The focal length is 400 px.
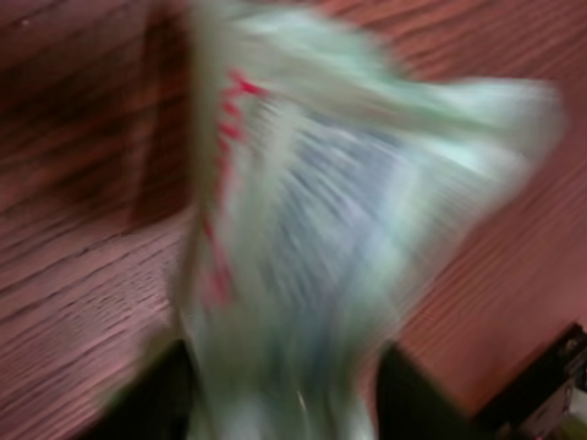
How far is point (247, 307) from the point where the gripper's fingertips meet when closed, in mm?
63

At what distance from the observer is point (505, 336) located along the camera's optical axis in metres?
0.317

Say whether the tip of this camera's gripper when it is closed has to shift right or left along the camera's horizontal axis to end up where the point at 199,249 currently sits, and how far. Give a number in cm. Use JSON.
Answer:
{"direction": "left", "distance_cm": 3.1}

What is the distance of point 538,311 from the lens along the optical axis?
1.077ft

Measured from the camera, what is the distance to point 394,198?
189 millimetres

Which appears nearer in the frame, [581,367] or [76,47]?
[76,47]

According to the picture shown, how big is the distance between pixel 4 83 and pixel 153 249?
0.067 m

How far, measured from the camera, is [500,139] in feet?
0.702

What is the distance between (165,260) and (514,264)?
0.242m

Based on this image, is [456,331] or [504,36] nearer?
[504,36]

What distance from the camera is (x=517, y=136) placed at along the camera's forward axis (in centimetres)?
22.1

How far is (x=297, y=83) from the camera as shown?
0.141 meters

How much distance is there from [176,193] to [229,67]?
0.046m

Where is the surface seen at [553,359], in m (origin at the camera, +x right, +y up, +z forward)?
(0.238, -0.129, 0.369)

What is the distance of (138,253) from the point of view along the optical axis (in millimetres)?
140

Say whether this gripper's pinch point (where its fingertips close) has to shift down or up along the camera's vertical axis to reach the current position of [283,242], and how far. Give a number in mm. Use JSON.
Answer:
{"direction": "up", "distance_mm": 25}

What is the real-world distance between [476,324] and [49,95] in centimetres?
28.9

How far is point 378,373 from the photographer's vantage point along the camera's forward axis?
0.250 feet

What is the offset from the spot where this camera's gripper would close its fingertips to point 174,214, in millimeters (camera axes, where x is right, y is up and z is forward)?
(-38, 36, 46)

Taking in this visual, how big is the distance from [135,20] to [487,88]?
16.3 centimetres

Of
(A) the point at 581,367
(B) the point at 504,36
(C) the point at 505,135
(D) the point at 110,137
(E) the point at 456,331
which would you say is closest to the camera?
(D) the point at 110,137

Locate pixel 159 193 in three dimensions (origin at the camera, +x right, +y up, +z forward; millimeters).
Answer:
(-46, 9, 135)

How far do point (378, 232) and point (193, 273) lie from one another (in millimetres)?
90

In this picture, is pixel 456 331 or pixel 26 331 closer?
pixel 26 331

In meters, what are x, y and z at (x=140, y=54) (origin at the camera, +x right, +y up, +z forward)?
(-0.046, 0.049, 0.116)

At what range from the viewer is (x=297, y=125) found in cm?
14.8

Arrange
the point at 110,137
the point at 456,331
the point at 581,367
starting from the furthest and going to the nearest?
the point at 581,367, the point at 456,331, the point at 110,137
